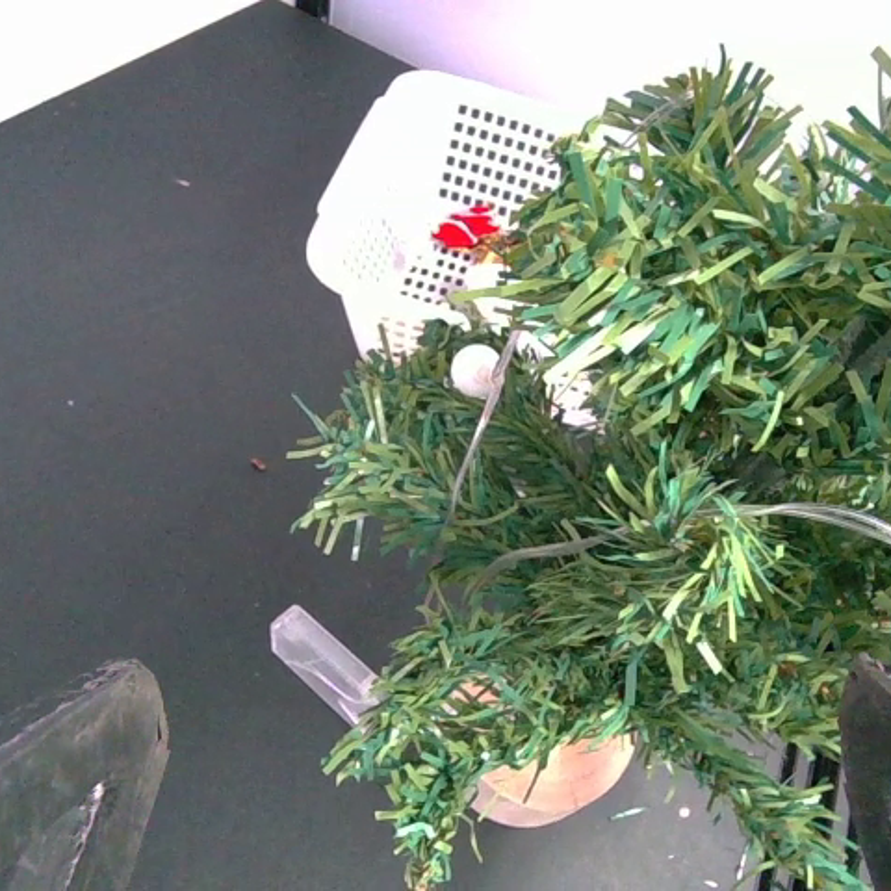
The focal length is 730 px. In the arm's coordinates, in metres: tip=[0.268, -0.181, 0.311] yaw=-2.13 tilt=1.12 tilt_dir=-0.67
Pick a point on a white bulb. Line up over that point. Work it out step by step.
White bulb: at (472, 366)
Where the gripper would land: (414, 839)
Error right in the picture ≈ 0.003 m
Error up in the picture ≈ 0.118 m
Picture right, in the arm's axes = (cos(yaw), sin(yaw)) = (cos(-2.13), sin(-2.13)) = (-0.531, -0.848)
Picture up, in the arm's axes = (-sin(yaw), cos(yaw)) = (0.848, -0.531)
Move = error right × picture right + error up × picture up = 0.003 × (-0.531, -0.848) + 0.118 × (0.848, -0.531) = (0.098, -0.065) m
New position = tip + move = (0.268, -0.181) + (0.098, -0.065) = (0.366, -0.246) m
Distance to move = √(0.098² + (-0.065)²) = 0.118 m
Lined up before the move (within 0.02 m)? 0.118 ≥ 0.02, so no
